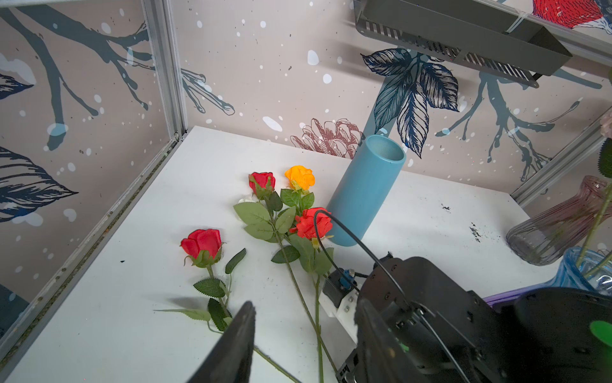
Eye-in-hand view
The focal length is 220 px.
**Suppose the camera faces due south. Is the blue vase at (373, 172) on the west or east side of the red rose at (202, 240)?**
west

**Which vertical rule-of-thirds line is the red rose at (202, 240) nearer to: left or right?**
left

